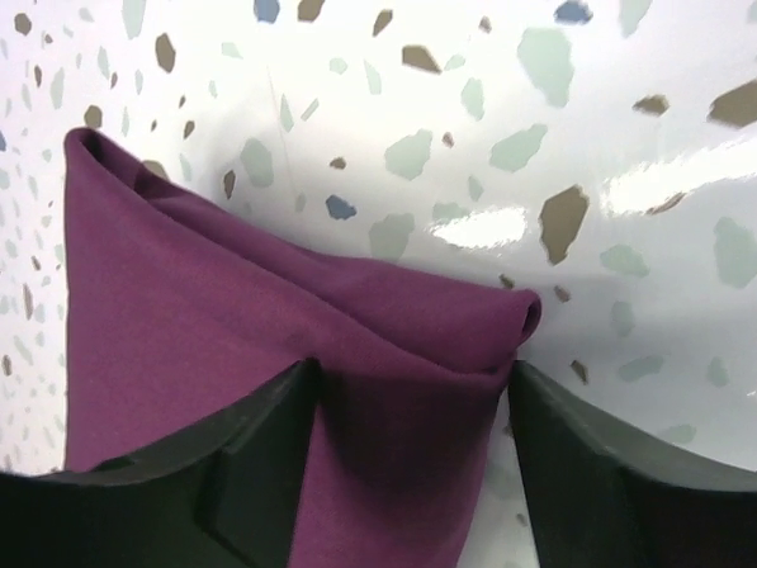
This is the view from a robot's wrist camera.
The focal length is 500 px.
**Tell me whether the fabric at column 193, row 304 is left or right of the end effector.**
Left

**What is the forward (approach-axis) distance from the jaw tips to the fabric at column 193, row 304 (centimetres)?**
2.1 centimetres

